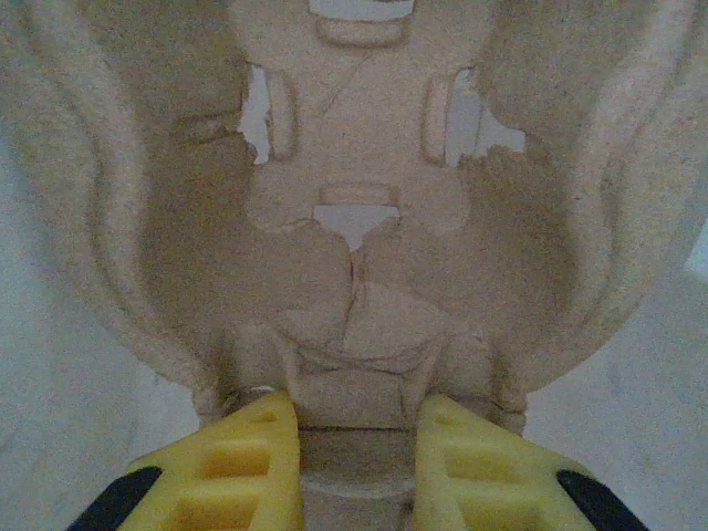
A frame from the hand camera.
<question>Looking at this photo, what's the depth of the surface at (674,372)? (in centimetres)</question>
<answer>Approximately 28.0cm.</answer>
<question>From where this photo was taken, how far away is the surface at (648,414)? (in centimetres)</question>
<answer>Approximately 28.6cm.</answer>
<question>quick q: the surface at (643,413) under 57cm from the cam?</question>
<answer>Yes.</answer>
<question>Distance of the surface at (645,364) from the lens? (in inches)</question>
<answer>Approximately 11.0in.</answer>
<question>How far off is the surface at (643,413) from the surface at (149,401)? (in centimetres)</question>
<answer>Approximately 33.4cm.</answer>
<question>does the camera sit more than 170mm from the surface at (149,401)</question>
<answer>Yes.</answer>
